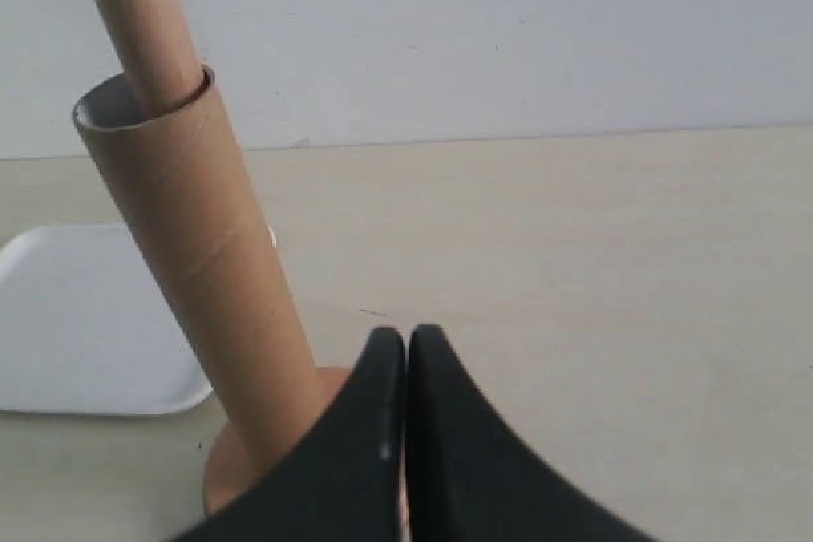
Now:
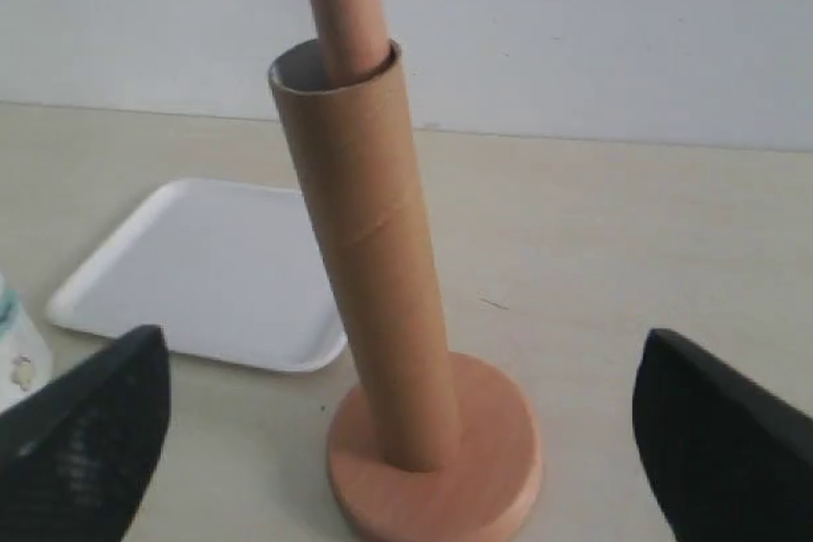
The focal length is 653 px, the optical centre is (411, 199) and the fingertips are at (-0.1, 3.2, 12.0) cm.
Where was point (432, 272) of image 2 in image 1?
[283, 292]
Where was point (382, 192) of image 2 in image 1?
[212, 219]
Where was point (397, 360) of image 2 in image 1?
[257, 386]
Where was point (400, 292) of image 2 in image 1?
[249, 317]
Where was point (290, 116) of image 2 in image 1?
[98, 154]
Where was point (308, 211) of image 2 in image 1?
[140, 249]
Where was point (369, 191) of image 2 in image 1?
[199, 220]
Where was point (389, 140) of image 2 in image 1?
[213, 166]
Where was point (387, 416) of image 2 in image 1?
[256, 444]
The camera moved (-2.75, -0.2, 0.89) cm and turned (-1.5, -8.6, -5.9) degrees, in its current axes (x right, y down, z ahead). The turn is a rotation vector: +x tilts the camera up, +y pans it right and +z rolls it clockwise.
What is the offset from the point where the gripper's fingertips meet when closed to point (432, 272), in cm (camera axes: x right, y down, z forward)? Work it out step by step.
Same point in image 1: (283, 292)
Lens distortion: small
Corrected for the turn = (283, 292) rotated by (1.5, 8.6, 5.9) degrees = (375, 265)
Parallax in x = 375 − 432 = -57 px
Pixels from centre = 375 − 411 = -36 px
Depth = (focal length × move right − pixels from centre × move ahead) / parallax = (653 × (-2.75) − (-36) × 0.89) / (-57) = (-1795.75 − (-32.04)) / (-57) = -1763.71 / (-57) = 30.9 cm
Right of the camera = (x − centre x) × depth / focal length = (432 − 411) × 30.9 / 653 = 1.0 cm
Down from the camera = (y − centre y) × depth / focal length = (272 − 199) × 30.9 / 653 = 3.5 cm
Offset = (right, down, depth) − fingertips = (1.0, 3.5, 30.9) − (-0.1, 3.2, 12.0) = (1.1, 0.3, 18.9) cm
Between the fingers? no
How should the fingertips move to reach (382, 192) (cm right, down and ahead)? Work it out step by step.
Same point in image 1: (212, 219)
Lens distortion: small
Corrected for the turn = (212, 219) rotated by (1.5, 8.6, 5.9) degrees = (315, 187)
Parallax in x = 315 − 382 = -67 px
Pixels from centre = 315 − 411 = -96 px
Depth = (focal length × move right − pixels from centre × move ahead) / parallax = (653 × (-2.75) − (-96) × 0.89) / (-67) = (-1795.75 − (-85.44)) / (-67) = -1710.31 / (-67) = 25.5 cm
Right of the camera = (x − centre x) × depth / focal length = (382 − 411) × 25.5 / 653 = -1.1 cm
Down from the camera = (y − centre y) × depth / focal length = (192 − 199) × 25.5 / 653 = -0.3 cm
Offset = (right, down, depth) − fingertips = (-1.1, -0.3, 25.5) − (-0.1, 3.2, 12.0) = (-1.0, -3.5, 13.5) cm
Between the fingers? no
